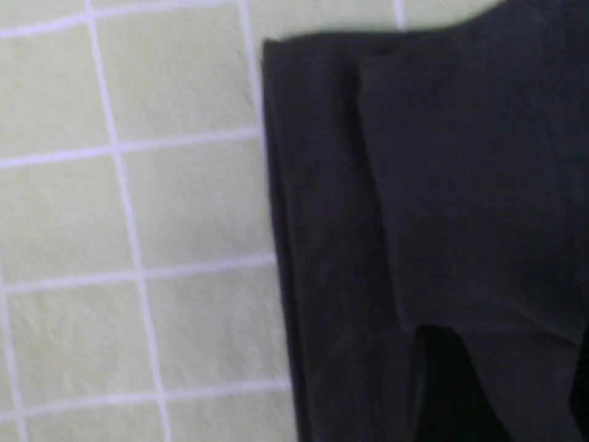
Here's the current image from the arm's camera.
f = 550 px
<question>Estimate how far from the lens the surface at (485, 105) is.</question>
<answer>around 6.2 inches</answer>
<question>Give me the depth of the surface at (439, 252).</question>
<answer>around 6.4 inches</answer>
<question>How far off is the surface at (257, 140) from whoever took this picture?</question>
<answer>around 6.9 inches</answer>
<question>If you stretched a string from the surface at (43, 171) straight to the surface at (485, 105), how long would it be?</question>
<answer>around 5.4 inches</answer>
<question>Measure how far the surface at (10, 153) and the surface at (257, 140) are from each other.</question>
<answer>around 3.2 inches</answer>
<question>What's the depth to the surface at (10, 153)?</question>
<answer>around 7.2 inches</answer>
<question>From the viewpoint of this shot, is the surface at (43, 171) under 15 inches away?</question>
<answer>yes</answer>
